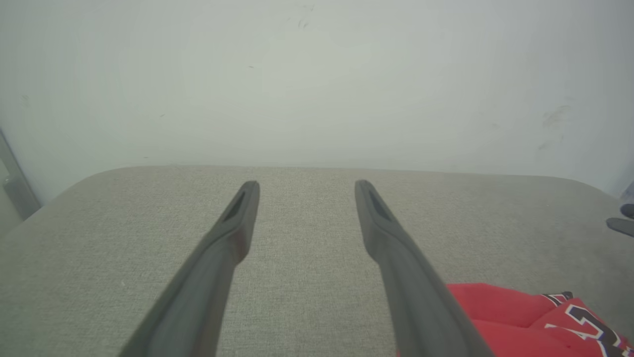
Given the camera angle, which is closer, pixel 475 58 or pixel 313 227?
pixel 313 227

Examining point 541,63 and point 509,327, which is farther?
point 541,63

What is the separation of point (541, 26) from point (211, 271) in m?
0.834

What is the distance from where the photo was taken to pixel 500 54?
573 millimetres

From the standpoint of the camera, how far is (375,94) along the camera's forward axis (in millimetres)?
589

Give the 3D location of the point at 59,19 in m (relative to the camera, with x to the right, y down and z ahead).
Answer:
(-0.517, -0.304, 0.458)

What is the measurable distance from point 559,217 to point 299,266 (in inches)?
17.38

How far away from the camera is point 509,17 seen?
21.10 inches

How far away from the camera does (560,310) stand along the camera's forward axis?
0.697 ft

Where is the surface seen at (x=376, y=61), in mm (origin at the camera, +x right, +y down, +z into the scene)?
(140, -248, 555)

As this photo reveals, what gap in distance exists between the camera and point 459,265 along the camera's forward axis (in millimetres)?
278

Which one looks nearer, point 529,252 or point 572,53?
point 529,252

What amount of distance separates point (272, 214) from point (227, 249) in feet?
0.878

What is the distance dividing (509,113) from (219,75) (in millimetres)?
756

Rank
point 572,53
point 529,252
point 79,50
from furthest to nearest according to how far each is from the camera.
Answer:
point 572,53 > point 79,50 > point 529,252

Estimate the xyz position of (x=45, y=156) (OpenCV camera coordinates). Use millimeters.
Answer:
(-690, -33, 591)

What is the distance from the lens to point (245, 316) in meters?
0.213

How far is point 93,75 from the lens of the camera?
1.687 feet

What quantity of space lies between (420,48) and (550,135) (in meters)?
0.510

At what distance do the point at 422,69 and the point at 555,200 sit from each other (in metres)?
0.381

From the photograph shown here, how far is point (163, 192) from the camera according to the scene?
14.74 inches

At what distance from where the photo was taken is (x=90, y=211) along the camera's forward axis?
1.071 ft

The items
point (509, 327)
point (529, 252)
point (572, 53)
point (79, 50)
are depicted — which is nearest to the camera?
point (509, 327)
